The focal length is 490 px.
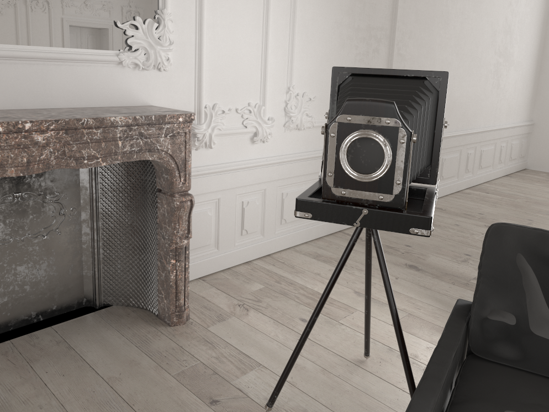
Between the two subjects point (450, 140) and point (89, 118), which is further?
point (450, 140)

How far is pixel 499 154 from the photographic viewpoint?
728 centimetres

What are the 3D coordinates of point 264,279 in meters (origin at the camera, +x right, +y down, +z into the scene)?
(-0.07, 0.53, 3.58)

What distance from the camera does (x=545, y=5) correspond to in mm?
7388

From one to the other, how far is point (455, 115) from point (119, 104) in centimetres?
449

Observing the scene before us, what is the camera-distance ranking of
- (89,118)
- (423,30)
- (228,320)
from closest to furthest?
(89,118) < (228,320) < (423,30)

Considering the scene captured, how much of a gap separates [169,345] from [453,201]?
14.1ft

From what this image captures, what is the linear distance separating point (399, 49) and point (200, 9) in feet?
8.11

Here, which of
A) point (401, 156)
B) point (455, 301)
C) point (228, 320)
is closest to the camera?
point (401, 156)

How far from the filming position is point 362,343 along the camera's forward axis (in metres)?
2.83

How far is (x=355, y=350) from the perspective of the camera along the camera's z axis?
2.76m

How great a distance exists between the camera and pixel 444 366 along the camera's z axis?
1.62m

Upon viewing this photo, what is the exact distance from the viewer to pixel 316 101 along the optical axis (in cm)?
404

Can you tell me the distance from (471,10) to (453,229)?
275cm

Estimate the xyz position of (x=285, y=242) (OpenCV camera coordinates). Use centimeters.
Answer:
(9, 31, 414)

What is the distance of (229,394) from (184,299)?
74 cm

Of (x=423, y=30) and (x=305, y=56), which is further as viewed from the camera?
(x=423, y=30)

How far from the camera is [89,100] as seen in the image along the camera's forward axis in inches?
106

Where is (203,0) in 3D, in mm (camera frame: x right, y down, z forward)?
(-451, -1304, 3005)

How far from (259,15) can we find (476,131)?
4.11m

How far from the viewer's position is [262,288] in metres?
3.45

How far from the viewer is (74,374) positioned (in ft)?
8.04
